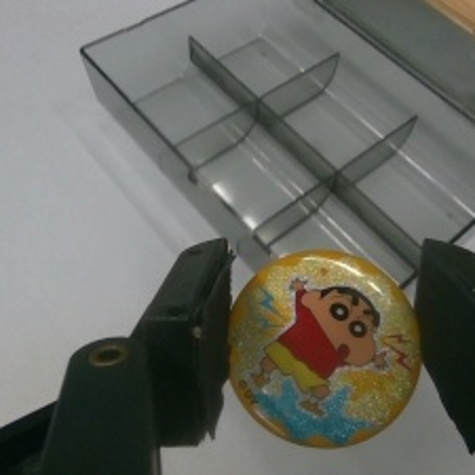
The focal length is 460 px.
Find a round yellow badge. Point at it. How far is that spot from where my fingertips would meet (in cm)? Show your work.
Where the fingertips would meet: at (314, 279), depth ≈ 11.2 cm
Round yellow badge: at (324, 328), depth ≈ 8.6 cm
Forward = object depth - fingertip depth = 8.6 - 11.2 = -2.6 cm
Right of the fingertips ≈ 0.0 cm
Down from the fingertips ≈ 0.8 cm
Straight-line distance = √(forward² + right² + down²) = √((-2.6)² + 0.0² + 0.8²) = 2.7 cm
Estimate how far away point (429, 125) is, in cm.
24.0
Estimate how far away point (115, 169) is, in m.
0.239
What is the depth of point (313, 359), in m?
0.084
